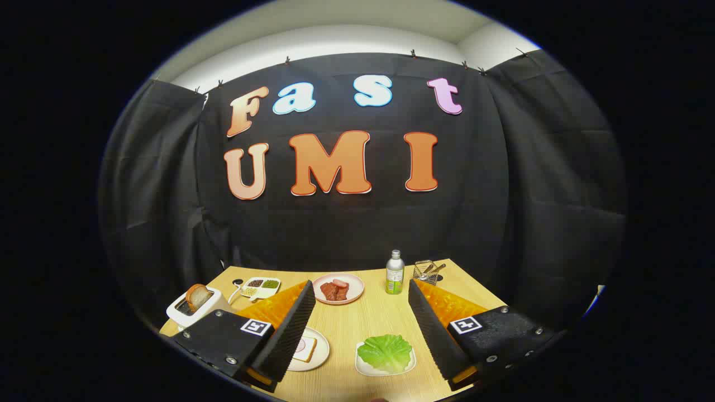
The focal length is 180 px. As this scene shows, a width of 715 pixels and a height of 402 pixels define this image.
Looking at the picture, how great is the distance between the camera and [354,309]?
0.533m

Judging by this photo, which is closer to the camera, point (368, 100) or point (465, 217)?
point (368, 100)

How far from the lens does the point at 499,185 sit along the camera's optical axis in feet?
2.696

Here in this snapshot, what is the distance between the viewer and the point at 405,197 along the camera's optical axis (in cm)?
83.7

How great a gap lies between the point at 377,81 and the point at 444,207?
83.3 centimetres

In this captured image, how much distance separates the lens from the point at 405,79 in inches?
29.10

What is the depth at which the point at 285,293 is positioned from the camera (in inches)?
4.41

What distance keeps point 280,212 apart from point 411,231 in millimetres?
663

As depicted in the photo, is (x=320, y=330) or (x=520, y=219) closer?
(x=320, y=330)

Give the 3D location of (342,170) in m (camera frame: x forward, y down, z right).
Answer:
(0.809, -0.197, -0.092)

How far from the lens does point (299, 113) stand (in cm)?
76.8

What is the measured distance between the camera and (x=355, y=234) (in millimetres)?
869

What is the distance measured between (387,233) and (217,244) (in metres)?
1.073

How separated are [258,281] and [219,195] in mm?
647

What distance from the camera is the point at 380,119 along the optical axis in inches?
30.56

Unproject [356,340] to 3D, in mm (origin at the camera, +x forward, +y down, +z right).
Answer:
(379, 421, -17)

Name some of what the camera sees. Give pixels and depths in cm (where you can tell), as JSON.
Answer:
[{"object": "small white square tray", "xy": [362, 365]}, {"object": "round white plate", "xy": [321, 349]}, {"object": "green-labelled bottle", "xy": [395, 272], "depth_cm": 57.5}, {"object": "ruffled green lettuce leaf", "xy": [385, 352]}, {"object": "table", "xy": [380, 318], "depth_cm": 47.8}, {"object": "browned bread slice", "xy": [196, 296]}]

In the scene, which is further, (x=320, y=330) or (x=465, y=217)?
(x=465, y=217)
